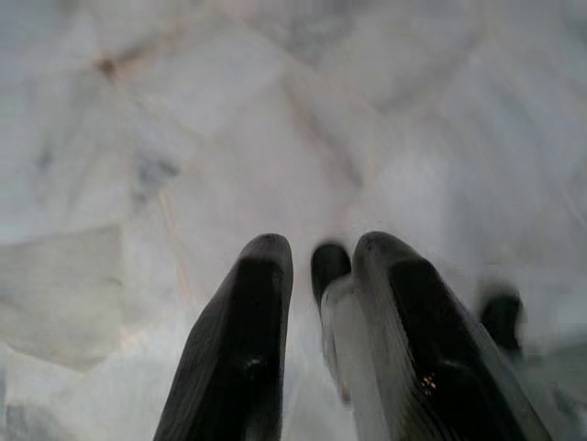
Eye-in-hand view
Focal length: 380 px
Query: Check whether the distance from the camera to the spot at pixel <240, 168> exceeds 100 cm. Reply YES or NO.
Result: NO.
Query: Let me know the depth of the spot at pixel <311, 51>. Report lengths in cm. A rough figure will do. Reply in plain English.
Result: Relative to the camera, the spot at pixel <311, 51> sits at a depth of 68 cm.
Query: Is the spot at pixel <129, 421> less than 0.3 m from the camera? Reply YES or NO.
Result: NO.
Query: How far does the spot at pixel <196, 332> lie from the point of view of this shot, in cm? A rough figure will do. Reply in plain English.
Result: The distance from the camera to the spot at pixel <196, 332> is 8 cm.
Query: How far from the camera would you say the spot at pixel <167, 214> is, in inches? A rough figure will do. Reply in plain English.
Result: The range from the camera to the spot at pixel <167, 214> is 26 in.
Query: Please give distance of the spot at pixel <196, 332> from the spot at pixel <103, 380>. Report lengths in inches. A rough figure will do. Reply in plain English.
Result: Straight-line distance, the spot at pixel <196, 332> to the spot at pixel <103, 380>: 27 in.
